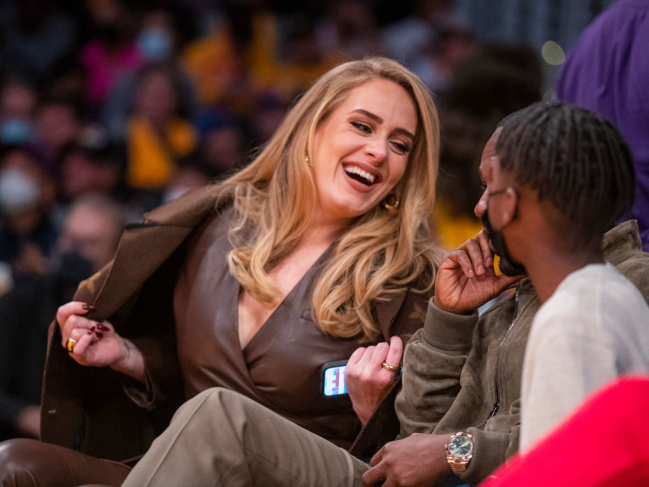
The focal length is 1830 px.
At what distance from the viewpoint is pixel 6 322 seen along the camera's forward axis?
7.04 m

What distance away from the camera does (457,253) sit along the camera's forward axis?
4.24 meters

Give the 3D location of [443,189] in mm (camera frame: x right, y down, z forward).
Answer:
(483, -221, 7468)

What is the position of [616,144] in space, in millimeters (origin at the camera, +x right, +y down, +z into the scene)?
(514, -174, 3228)

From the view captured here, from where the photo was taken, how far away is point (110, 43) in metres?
13.0

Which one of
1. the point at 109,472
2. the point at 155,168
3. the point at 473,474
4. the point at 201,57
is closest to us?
the point at 473,474

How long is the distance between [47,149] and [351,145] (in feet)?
21.1

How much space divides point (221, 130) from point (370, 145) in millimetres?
5378

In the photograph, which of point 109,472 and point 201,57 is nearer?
point 109,472

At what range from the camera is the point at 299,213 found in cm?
546

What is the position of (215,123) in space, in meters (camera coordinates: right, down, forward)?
(-0.68, -0.75, 11.37)

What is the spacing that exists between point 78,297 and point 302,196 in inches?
28.7

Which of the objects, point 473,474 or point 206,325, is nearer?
point 473,474

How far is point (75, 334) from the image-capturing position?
511 centimetres

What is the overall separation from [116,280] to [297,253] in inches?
21.7

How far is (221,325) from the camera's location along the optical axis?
5147 mm

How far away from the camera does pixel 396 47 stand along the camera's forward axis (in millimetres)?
13371

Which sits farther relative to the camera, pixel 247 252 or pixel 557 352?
pixel 247 252

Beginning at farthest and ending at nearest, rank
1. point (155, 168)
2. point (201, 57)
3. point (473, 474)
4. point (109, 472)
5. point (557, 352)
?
point (201, 57) > point (155, 168) > point (109, 472) > point (473, 474) > point (557, 352)

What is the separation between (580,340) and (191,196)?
2.98 meters

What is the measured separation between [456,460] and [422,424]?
59 centimetres

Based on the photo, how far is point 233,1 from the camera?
44.5 feet

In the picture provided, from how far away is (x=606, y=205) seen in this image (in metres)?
3.17
